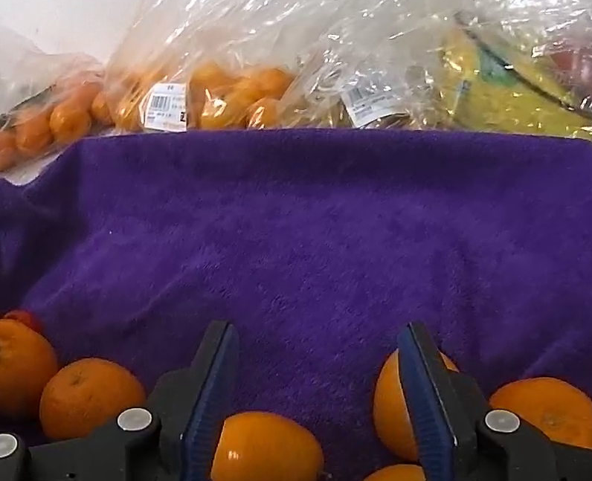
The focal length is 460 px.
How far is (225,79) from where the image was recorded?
1.034ft

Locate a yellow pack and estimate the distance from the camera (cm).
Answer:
(504, 84), 24.5 cm

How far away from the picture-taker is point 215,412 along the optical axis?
9.0 cm

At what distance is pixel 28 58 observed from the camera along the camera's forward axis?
0.310 meters

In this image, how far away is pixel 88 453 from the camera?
0.067 m

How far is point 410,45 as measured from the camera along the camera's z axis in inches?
10.45

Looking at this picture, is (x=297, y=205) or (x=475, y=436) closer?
(x=475, y=436)

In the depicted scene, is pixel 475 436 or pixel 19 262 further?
pixel 19 262

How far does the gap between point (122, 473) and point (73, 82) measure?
420 mm

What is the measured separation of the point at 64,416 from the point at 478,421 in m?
0.134

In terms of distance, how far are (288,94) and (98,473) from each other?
0.899 feet

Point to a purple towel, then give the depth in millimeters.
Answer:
[311, 231], 233 millimeters

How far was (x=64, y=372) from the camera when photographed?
5.92 inches

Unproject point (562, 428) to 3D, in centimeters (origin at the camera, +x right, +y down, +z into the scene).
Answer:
(7.3, 5.3, 10.4)

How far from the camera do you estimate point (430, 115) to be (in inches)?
10.04

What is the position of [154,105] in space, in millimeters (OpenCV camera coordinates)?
(-114, -106, 343)

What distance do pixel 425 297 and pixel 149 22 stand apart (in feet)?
0.963

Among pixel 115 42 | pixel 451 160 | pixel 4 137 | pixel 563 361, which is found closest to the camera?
pixel 563 361

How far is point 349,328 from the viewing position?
185mm
